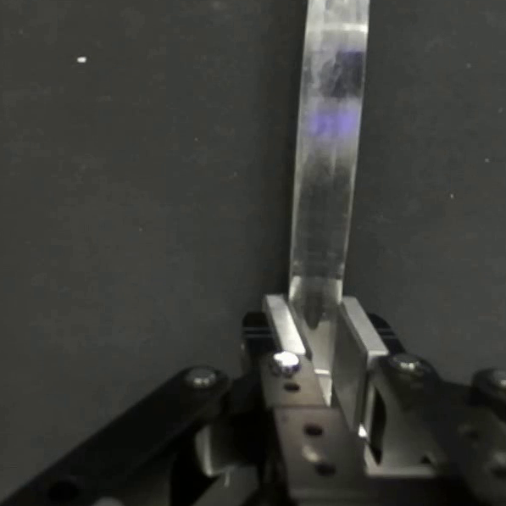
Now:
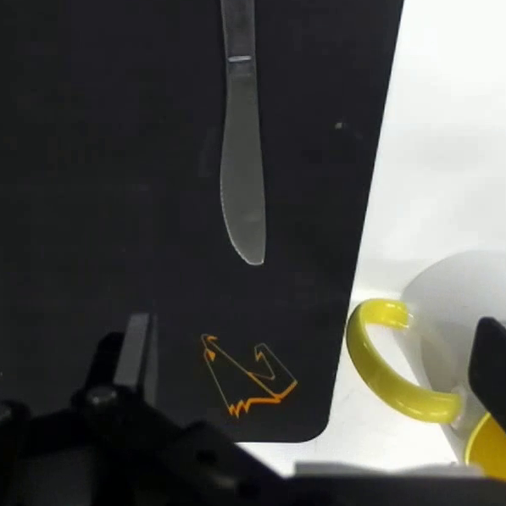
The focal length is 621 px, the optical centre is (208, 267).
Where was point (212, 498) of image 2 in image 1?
on the gripper
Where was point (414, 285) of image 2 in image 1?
out of view
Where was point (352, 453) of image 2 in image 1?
out of view
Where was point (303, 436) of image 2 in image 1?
out of view
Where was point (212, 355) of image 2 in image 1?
out of view
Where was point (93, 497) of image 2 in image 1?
on the gripper
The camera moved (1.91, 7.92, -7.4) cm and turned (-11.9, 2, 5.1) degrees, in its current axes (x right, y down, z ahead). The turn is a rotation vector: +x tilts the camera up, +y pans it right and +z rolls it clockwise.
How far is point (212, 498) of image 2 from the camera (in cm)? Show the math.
Match in image 1: it moves with the camera, so can't triangulate
Estimated depth ≈ 8.5 cm
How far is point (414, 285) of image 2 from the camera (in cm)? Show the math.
Match in image 1: out of view, so can't triangulate
Estimated depth ≈ 33.5 cm
